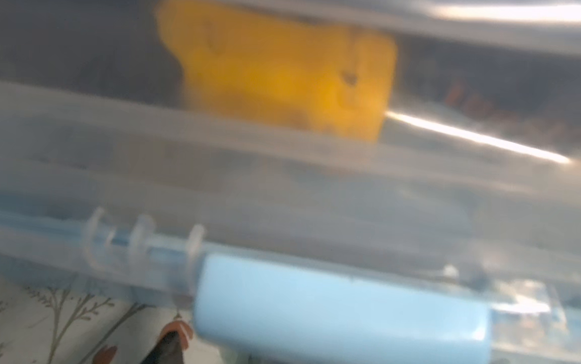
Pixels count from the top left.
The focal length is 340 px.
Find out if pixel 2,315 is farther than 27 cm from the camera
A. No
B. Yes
A
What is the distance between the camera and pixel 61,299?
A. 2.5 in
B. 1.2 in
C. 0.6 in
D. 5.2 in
D
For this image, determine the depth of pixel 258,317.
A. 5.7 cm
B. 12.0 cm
A
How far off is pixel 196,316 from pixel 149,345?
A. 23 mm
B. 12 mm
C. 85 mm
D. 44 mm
C
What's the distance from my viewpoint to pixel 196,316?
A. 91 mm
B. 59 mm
B
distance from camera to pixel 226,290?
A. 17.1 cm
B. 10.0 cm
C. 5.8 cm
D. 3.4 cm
C
